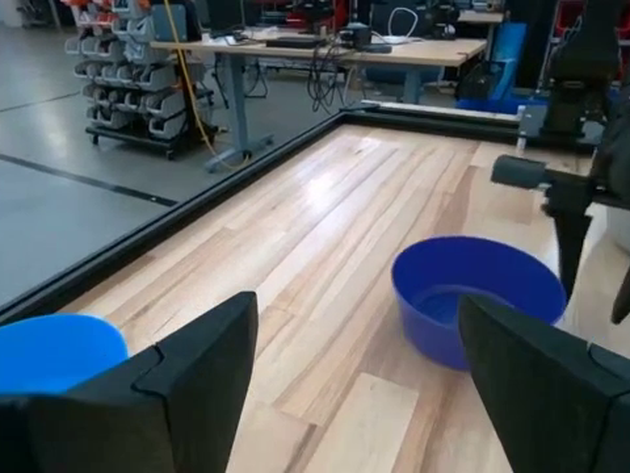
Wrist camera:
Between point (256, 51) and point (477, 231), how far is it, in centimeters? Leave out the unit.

220

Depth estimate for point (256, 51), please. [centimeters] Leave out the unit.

234

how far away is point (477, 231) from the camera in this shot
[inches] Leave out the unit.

18

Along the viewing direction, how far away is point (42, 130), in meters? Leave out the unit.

3.39

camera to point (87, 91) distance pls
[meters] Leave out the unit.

3.01

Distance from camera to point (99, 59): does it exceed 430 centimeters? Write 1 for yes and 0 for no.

0

